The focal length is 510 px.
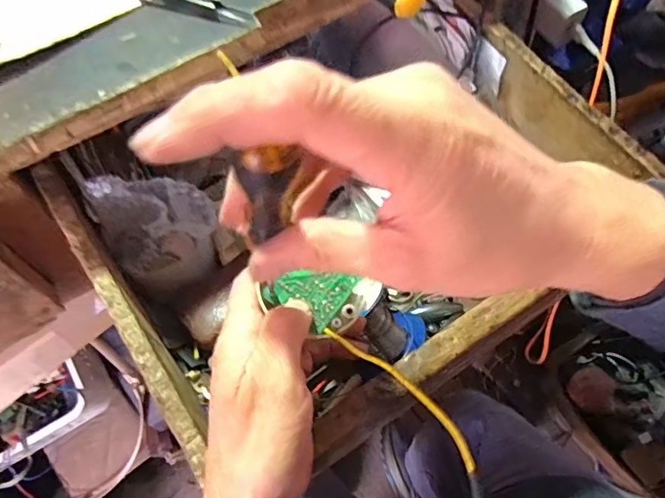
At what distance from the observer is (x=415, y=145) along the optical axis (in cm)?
16.0

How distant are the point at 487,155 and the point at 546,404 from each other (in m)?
0.880

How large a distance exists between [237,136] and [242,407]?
140mm

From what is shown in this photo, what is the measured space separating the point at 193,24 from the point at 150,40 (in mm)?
29

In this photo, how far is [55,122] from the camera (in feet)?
1.000

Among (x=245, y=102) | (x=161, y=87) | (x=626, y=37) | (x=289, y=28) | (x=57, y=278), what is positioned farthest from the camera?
(x=626, y=37)

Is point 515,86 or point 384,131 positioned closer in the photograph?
point 384,131

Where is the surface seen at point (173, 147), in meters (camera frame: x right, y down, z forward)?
(-0.045, -0.028, 0.147)

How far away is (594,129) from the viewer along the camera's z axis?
0.415m

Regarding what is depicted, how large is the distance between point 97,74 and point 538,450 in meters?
0.504

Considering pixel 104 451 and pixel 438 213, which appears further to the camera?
pixel 104 451

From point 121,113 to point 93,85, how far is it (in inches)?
0.84

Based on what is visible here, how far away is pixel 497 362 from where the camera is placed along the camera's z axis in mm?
981

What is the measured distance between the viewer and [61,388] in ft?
2.447

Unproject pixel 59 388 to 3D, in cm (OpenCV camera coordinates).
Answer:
(-41.4, 21.3, 75.2)

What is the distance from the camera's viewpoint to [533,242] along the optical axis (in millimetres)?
190

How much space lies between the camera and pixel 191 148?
0.482 feet

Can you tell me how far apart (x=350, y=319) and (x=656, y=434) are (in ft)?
2.193

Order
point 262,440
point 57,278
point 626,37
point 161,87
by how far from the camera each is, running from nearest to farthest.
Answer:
point 262,440 → point 161,87 → point 57,278 → point 626,37

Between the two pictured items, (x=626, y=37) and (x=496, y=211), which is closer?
(x=496, y=211)

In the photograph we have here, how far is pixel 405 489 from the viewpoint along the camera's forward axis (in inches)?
33.10

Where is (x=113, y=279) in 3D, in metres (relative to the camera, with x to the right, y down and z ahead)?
(-0.153, 0.022, 0.354)

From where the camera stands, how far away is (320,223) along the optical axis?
20.0 cm
